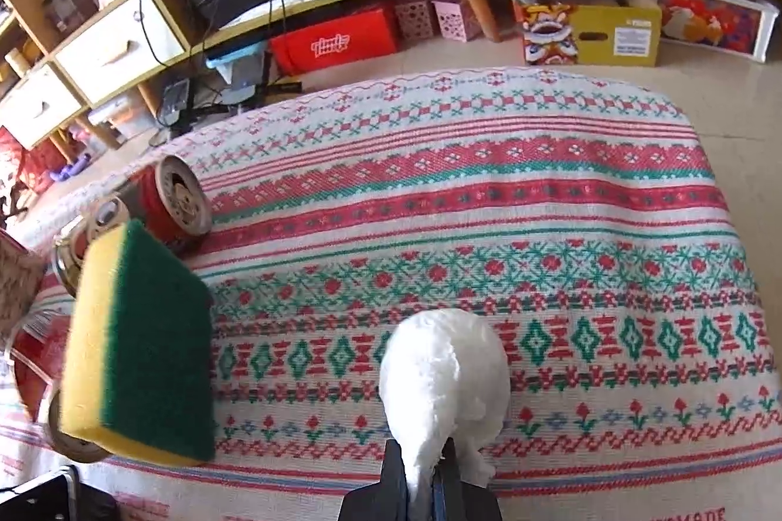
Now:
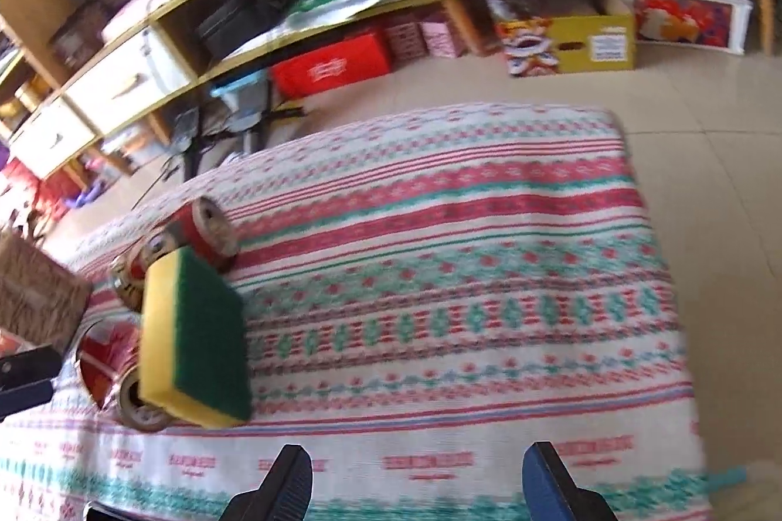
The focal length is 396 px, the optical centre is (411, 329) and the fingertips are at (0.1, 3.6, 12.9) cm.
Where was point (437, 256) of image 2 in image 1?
[478, 251]
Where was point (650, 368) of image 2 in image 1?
[749, 419]
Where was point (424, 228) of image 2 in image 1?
[459, 212]
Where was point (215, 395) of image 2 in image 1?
[160, 431]
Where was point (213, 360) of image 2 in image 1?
[159, 377]
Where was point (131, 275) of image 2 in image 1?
[75, 253]
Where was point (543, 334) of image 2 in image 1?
[624, 370]
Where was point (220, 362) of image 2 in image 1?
[170, 379]
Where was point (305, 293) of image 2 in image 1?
[293, 290]
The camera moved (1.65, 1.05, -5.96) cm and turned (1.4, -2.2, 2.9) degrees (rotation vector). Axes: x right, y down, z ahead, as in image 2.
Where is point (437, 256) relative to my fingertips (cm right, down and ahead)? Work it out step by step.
Same point in image 1: (478, 251)
Lens distortion: small
With the camera's turn undone = (478, 251) rotated by (-1.4, 2.2, -2.9) degrees = (490, 257)
Disparity in x = 490 - 437 = 53 px
Pixels from centre = 490 - 411 = 79 px
Depth = (focal length * move right - pixels from centre * move ahead) / disparity = (396 * 1.65 - 79 * (-5.96)) / 53 = (653.4 - (-470.84)) / 53 = 1124.24 / 53 = 21.2 cm
Right of the camera = (x - centre x) * depth / focal length = (437 - 411) * 21.2 / 396 = 1.4 cm
Down from the camera = (y - centre y) * depth / focal length = (256 - 329) * 21.2 / 396 = -3.9 cm
From the fingertips = (right, down, depth) - fingertips = (1.4, -3.9, 21.2) - (0.1, 3.6, 12.9) = (1.3, -7.5, 8.3) cm
Between the fingers? no
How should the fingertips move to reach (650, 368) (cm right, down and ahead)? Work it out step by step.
Same point in image 1: (749, 419)
Lens distortion: too large to triangulate
Depth: about 15.4 cm
Right of the camera: about 10.7 cm
Down from the camera: about 1.8 cm
From the fingertips = (right, down, depth) - fingertips = (10.7, 1.8, 15.4) - (0.1, 3.6, 12.9) = (10.6, -1.8, 2.5) cm
Between the fingers? no
